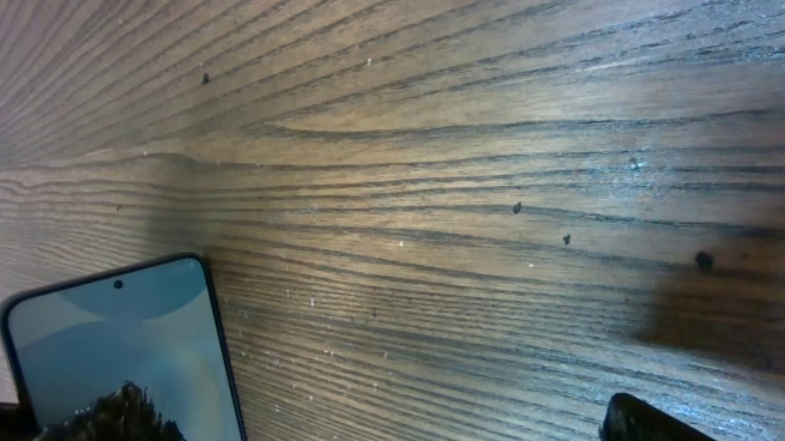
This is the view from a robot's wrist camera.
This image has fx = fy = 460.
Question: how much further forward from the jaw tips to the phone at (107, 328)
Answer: 2.6 in

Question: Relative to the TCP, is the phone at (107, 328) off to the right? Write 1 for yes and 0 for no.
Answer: 0

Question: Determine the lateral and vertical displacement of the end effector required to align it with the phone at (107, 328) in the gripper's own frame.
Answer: 4.0 in to the left, 1.0 in down

